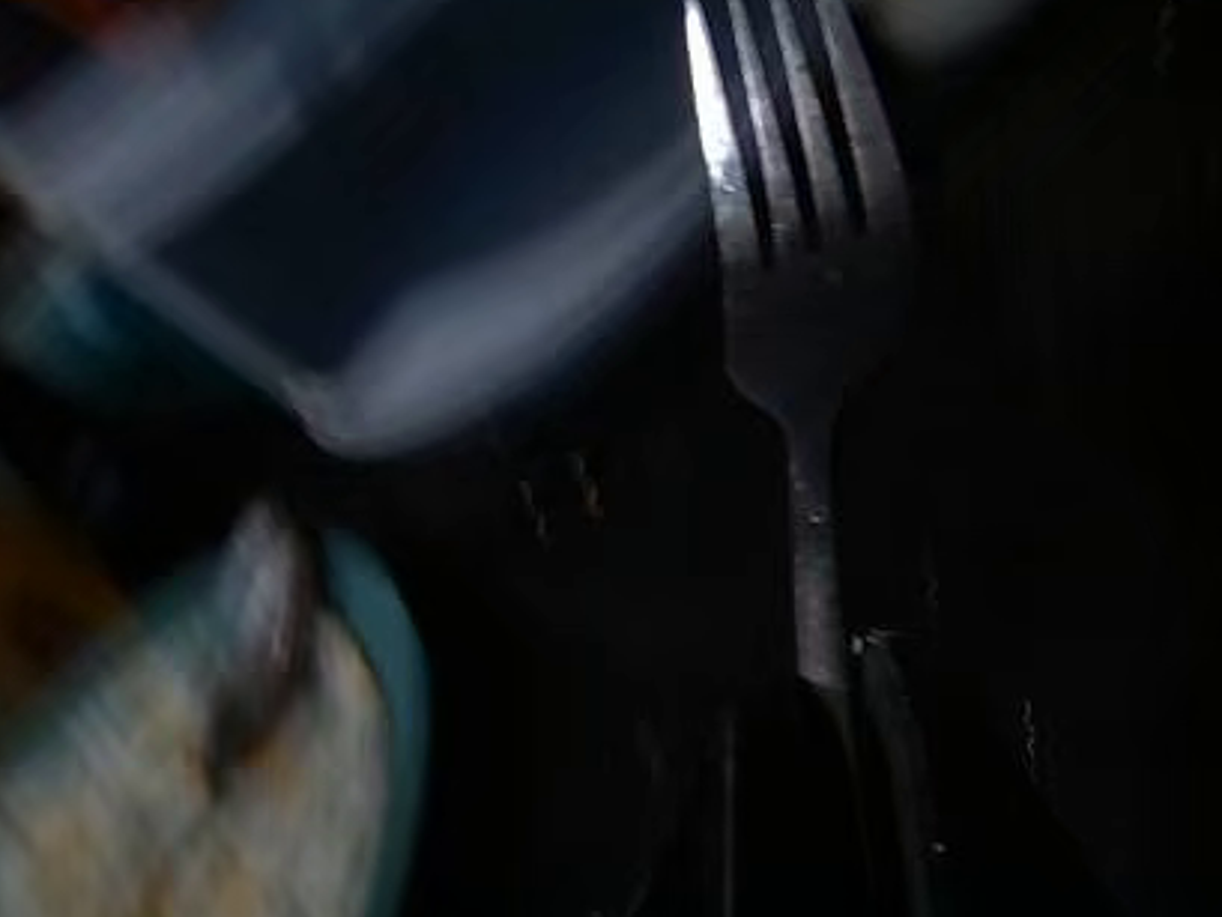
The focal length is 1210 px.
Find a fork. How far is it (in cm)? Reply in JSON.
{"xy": [811, 273], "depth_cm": 14.3}
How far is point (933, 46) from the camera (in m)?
0.31
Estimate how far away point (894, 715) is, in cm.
8.9
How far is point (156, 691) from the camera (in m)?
0.28
